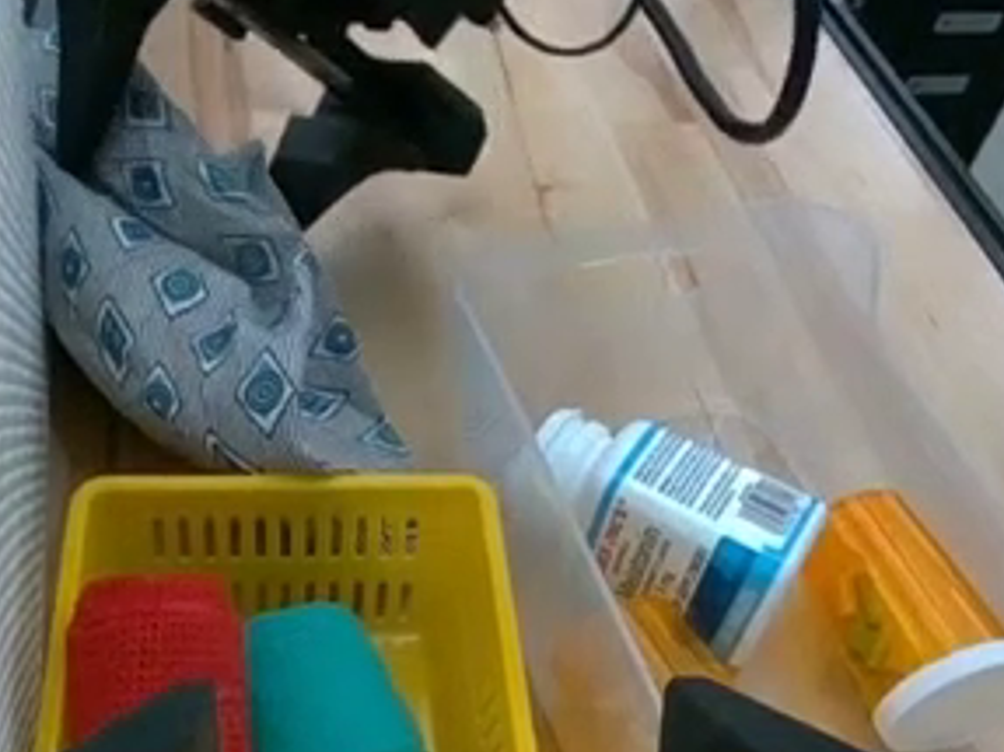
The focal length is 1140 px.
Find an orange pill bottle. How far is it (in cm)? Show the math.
Pixel: (921, 610)
Edge pixels: (847, 679), (967, 577)
Size in pixels = √((967 - 847)² + (679 - 577)²) = 157 px
Actual size ≈ 4.5 cm
Distance from the camera = focal length · actual size / size in pixels = 1140 · 4.5 / 157 = 32.7 cm
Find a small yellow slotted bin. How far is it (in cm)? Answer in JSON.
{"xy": [281, 529], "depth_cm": 32.0}
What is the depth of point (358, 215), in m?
0.497
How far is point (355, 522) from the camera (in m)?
0.321
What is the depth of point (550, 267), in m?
0.457
